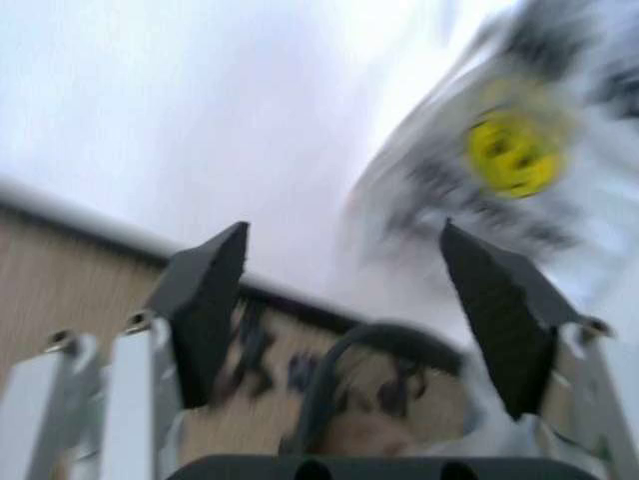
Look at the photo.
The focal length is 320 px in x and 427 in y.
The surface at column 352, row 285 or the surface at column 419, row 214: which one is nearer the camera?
The surface at column 419, row 214.
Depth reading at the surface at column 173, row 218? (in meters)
0.507 m.
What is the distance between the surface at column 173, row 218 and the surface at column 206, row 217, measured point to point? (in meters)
0.055 m.
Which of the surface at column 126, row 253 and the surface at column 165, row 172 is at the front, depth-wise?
The surface at column 165, row 172.
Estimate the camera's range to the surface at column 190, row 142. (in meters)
0.437 m.
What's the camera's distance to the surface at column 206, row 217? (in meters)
0.500 m.
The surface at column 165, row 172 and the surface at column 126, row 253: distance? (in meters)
0.166 m.
